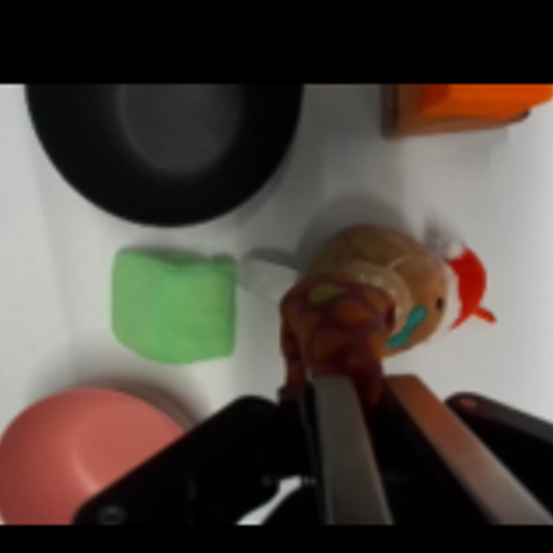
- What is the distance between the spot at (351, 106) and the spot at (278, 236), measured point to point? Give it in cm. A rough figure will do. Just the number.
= 11
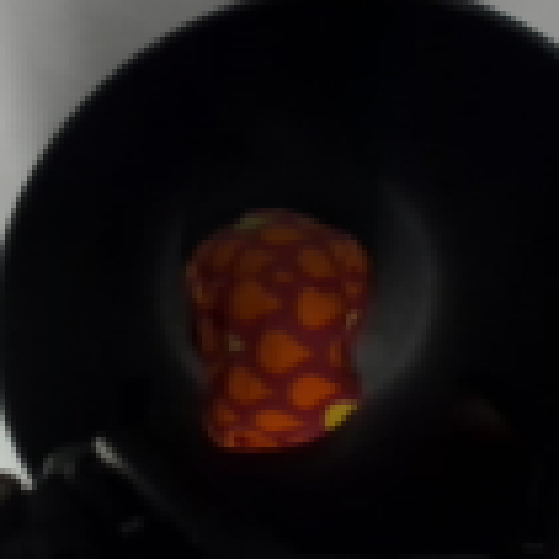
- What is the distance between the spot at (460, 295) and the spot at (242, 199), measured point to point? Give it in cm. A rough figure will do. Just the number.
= 8
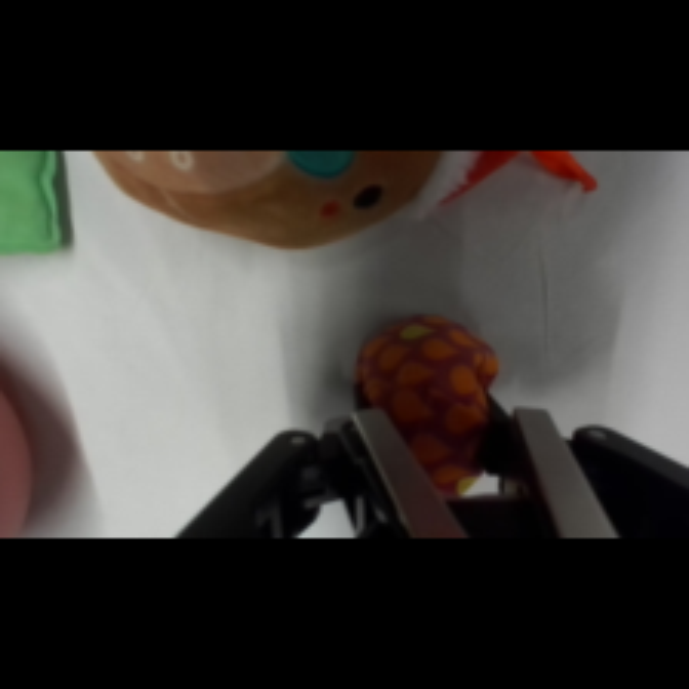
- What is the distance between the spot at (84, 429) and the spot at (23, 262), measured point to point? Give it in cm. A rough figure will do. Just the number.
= 8
